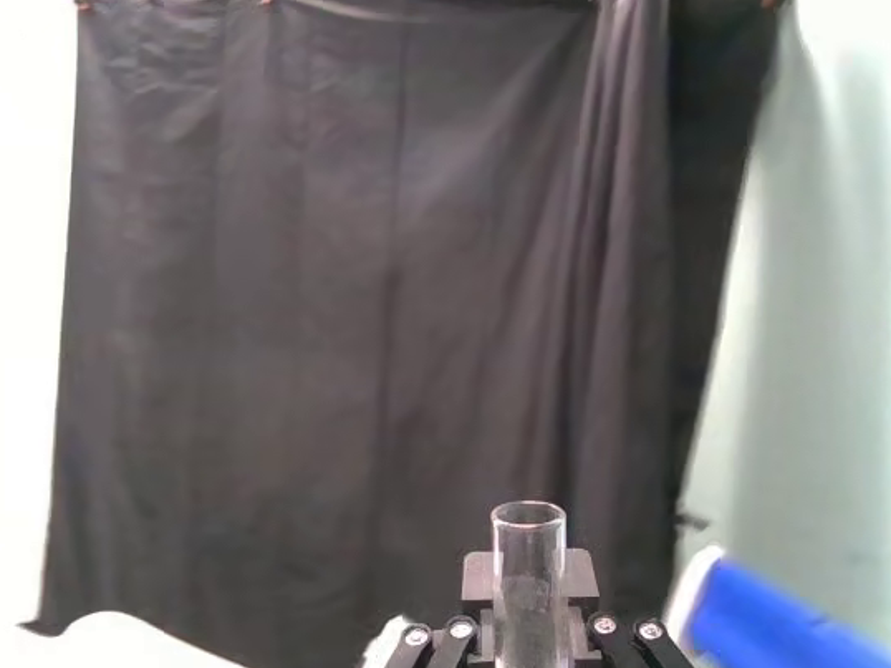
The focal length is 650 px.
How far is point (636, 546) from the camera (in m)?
0.920
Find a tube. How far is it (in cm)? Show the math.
Location: (532, 634)
Edge pixels: (493, 604), (564, 602)
Span in the image = sqrt((564 - 493)^2 + (604 - 602)^2) = 71 px
Actual span ≈ 1.6 cm
Distance = focal length * actual span / span in the image = 650 * 1.6 / 71 = 14.6 cm
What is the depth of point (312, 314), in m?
1.265
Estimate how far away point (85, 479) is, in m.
1.261
